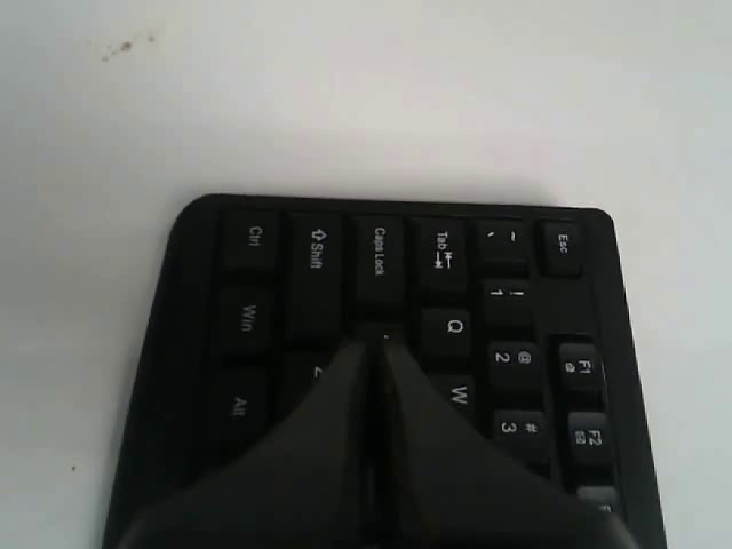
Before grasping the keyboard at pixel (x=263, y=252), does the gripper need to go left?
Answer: yes
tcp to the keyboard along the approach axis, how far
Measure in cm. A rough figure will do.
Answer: 5
